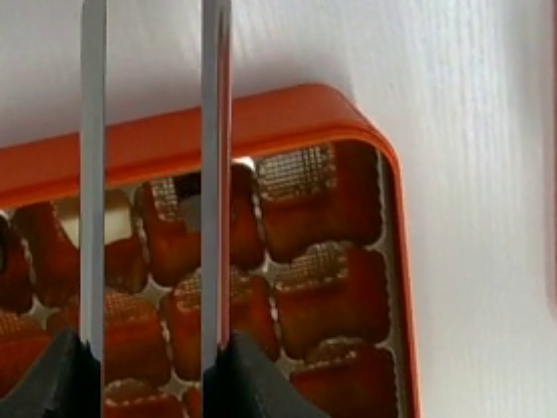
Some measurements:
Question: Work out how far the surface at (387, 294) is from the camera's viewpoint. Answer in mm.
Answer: Somewhere near 302 millimetres.

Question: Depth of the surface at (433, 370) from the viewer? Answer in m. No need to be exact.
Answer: 0.38 metres, roughly.

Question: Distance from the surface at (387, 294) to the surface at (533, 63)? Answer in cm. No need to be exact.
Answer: Around 11 centimetres, point to point.

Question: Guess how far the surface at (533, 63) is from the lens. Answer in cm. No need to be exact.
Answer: 33 centimetres, roughly.

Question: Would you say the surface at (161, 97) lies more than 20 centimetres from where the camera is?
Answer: Yes

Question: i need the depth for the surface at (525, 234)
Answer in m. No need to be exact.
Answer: The depth is 0.36 metres.

